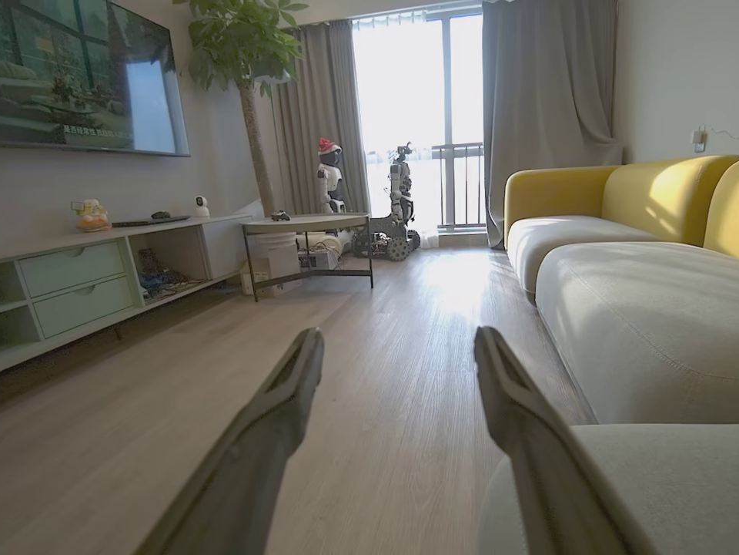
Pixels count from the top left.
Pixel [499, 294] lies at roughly 205 cm from the camera.
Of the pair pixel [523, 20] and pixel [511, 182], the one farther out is pixel [523, 20].
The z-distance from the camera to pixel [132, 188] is 216 cm.
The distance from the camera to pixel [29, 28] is 160 cm.
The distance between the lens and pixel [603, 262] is 108 cm.
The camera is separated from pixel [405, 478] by 82 cm.
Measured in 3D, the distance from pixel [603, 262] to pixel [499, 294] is 99 cm.
